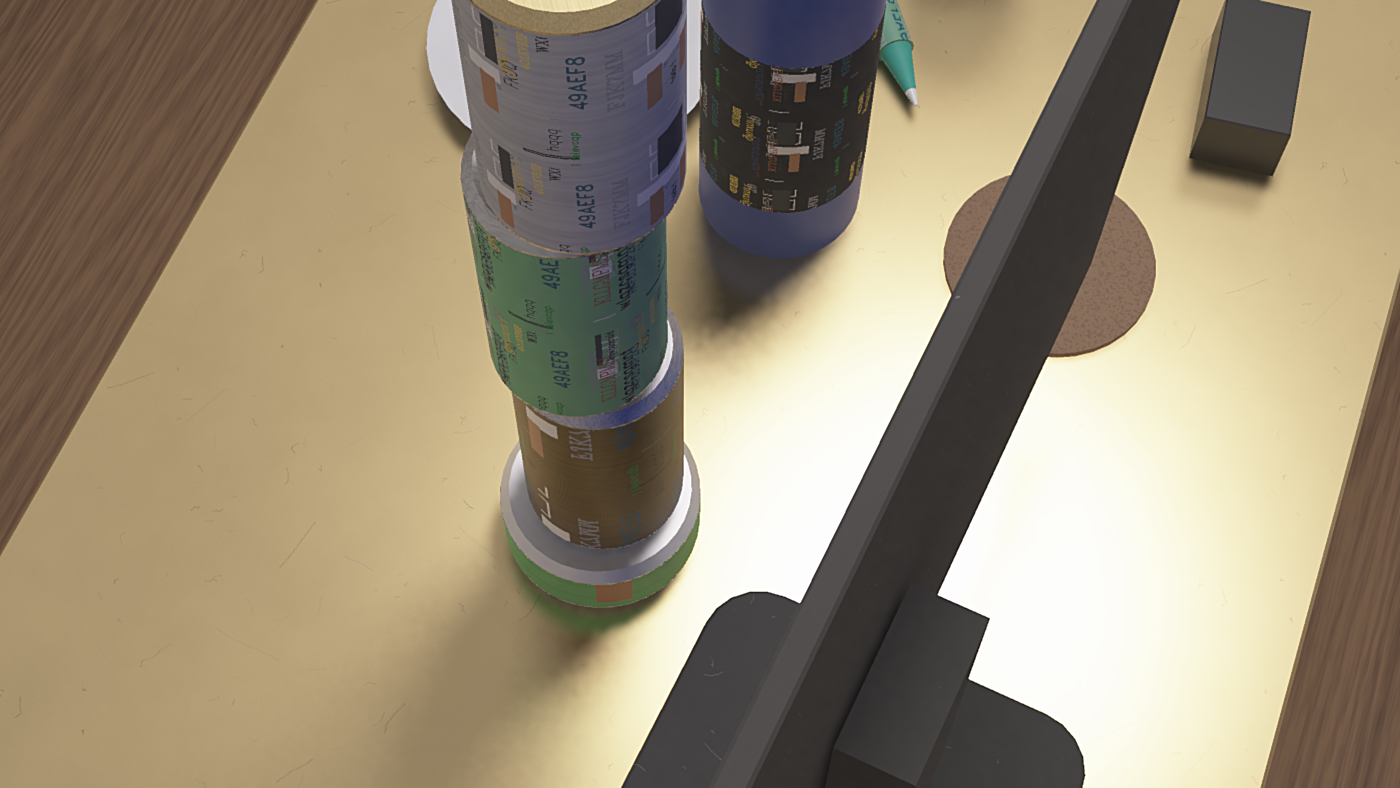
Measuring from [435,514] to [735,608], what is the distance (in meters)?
0.139

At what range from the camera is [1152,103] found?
3.386ft

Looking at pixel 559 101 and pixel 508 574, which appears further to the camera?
pixel 508 574

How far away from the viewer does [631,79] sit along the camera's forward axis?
1.932 feet

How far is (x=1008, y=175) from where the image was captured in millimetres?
1008

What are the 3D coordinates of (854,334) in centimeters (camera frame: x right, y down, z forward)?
(7.0, -2.7, 97.3)

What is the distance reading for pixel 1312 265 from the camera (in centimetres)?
99.2

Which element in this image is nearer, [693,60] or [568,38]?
[568,38]

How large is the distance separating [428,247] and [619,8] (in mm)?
444

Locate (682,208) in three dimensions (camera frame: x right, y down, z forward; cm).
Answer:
(-0.8, -8.7, 100.3)

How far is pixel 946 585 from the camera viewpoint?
91.8cm

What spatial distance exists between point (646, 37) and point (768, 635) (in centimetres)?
37.8

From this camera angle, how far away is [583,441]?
79.1 cm

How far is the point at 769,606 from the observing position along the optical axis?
90.3cm

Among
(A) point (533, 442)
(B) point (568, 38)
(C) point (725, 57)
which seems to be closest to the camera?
(B) point (568, 38)

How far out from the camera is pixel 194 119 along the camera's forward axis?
189.7cm

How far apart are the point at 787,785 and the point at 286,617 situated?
434 millimetres
